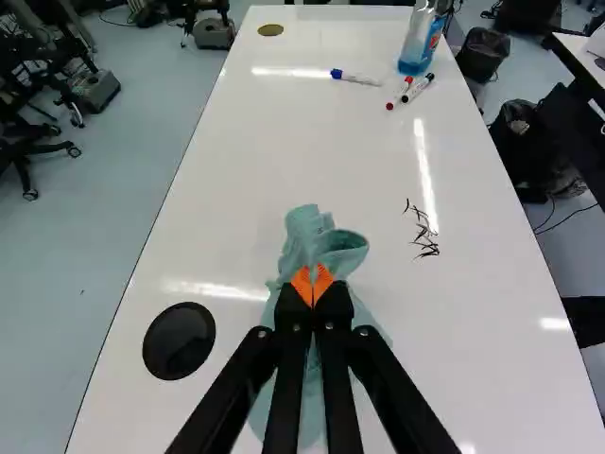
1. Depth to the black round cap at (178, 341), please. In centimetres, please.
~28.0 centimetres.
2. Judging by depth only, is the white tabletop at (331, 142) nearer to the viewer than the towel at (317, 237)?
No.
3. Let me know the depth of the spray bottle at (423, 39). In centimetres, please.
~47.7 centimetres.
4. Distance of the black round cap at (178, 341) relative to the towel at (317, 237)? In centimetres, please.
~23.0 centimetres.
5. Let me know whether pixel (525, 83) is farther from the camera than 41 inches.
Yes.
